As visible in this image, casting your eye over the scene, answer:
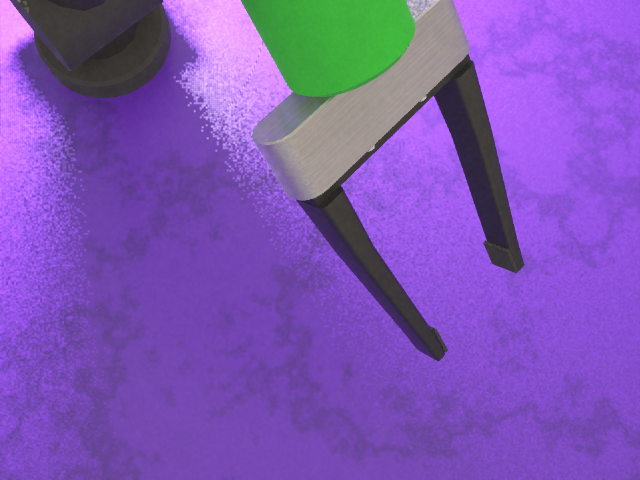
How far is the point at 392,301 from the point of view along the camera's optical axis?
1.193 feet

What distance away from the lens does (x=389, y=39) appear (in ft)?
0.958

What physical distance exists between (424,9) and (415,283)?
47.9cm

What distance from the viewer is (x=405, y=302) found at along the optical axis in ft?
1.211

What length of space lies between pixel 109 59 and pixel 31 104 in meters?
0.102

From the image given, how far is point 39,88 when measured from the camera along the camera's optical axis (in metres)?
0.829

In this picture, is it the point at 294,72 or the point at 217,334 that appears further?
the point at 217,334

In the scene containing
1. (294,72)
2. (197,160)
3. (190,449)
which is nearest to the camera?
(294,72)

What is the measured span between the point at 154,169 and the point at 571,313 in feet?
1.474

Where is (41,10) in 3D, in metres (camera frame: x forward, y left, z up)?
(0.693, 0.249, 0.206)

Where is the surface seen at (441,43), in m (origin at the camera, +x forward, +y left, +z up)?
(0.331, -0.052, 0.084)

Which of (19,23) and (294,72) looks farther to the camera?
(19,23)

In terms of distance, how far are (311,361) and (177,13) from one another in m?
0.409

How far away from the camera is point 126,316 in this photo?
0.768 metres

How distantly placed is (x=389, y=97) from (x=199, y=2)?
1.951 feet

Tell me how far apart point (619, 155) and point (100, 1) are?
0.542 meters

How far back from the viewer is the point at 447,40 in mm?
333

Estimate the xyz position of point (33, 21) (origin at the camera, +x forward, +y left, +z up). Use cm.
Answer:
(70.7, 26.2, 20.0)

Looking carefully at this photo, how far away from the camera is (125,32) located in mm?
785

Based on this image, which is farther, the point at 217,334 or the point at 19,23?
the point at 19,23

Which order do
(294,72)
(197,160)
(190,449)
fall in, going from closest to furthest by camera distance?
(294,72) < (190,449) < (197,160)

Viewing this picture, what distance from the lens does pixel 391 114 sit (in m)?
0.325

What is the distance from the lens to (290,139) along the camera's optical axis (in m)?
0.298
